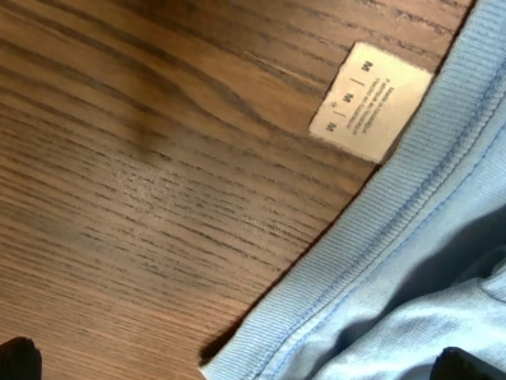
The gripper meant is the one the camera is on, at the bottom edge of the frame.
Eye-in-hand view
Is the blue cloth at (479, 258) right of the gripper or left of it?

right

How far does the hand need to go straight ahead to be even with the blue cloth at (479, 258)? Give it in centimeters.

approx. 4.3cm

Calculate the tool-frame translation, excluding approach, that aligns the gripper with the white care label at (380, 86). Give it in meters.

0.037m to the right, 0.055m up

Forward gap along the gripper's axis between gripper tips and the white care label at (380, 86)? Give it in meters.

approx. 0.039m

